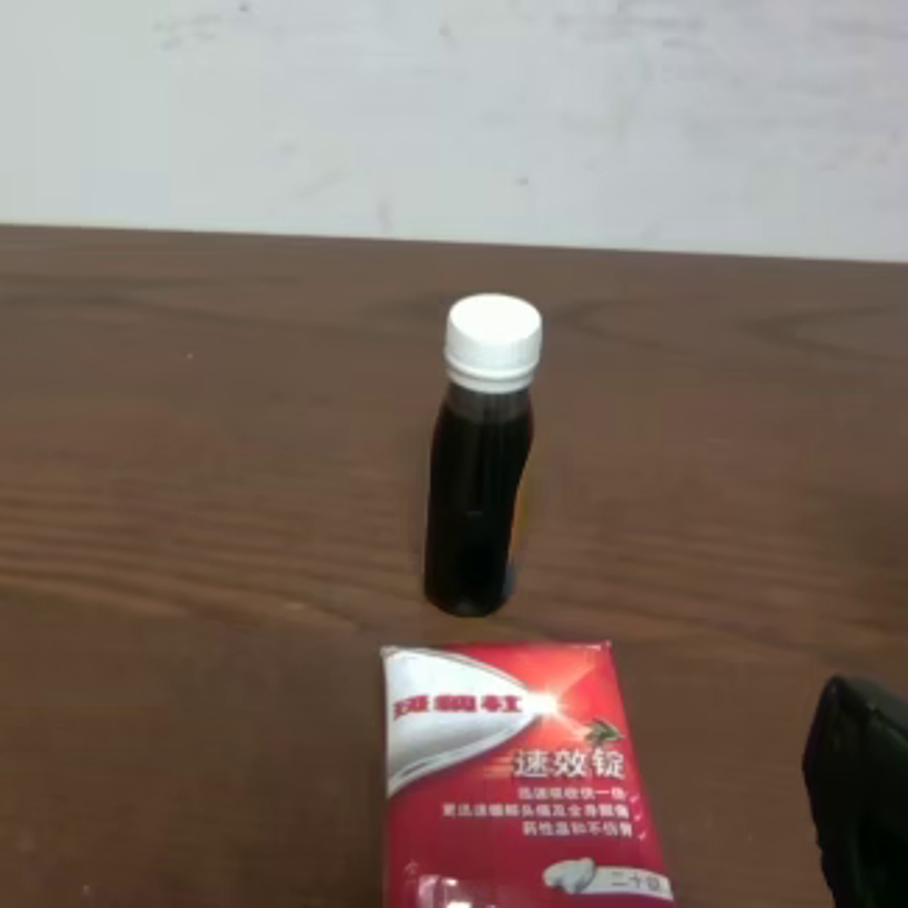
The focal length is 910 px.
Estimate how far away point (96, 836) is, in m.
0.26
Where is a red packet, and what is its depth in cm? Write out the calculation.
Location: (521, 819)
Edge pixels: (391, 777), (639, 774)
Size in pixels = √((639 − 391)² + (777 − 774)²) = 248 px
Actual size ≈ 6.4 cm
Distance from the camera = focal length × actual size ÷ size in pixels = 910 × 6.4 ÷ 248 = 23.5 cm
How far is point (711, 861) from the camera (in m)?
0.25
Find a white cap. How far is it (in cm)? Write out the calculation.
Location: (495, 322)
Edge pixels: (493, 294), (493, 392)
Size in pixels = 392 − 294 = 98 px
Actual size ≈ 3.2 cm
Distance from the camera = focal length × actual size ÷ size in pixels = 910 × 3.2 ÷ 98 = 29.7 cm
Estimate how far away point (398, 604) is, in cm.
33.8
